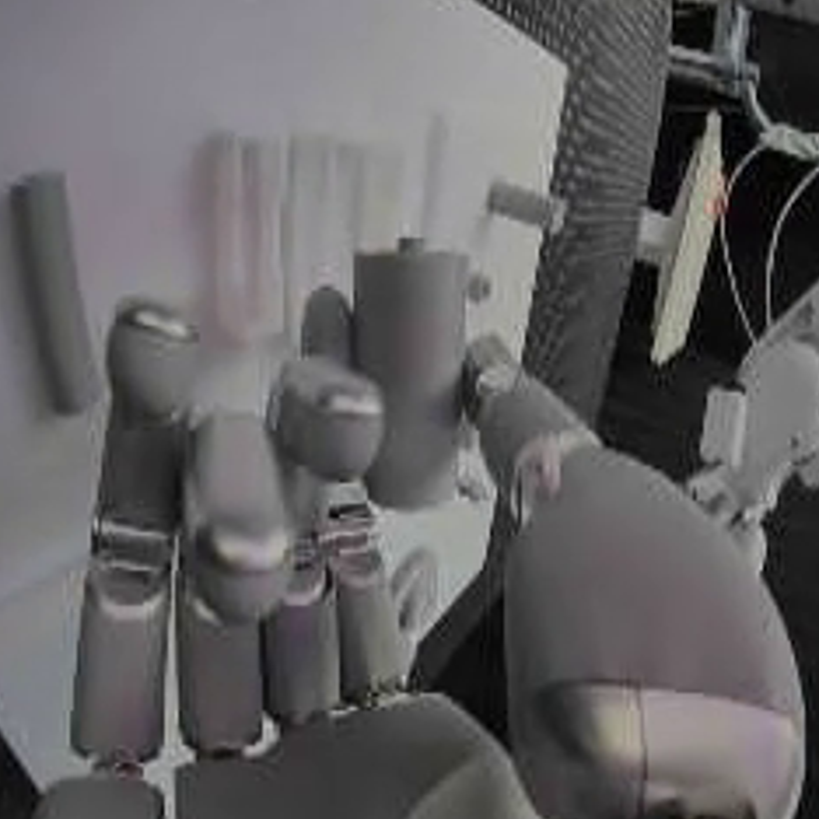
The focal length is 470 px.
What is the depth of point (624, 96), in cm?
42.6
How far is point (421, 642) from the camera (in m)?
0.414
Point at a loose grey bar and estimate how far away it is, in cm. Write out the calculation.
Position in the image: (47, 292)
Edges: (34, 177), (75, 415)
Span in pixels = sqrt((75 - 34)^2 + (415 - 177)^2) = 242 px
Physical span: about 5.3 cm
Distance from the camera = focal length * physical span / span in pixels = 470 * 5.3 / 242 = 10.3 cm
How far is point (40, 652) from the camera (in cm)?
12.5
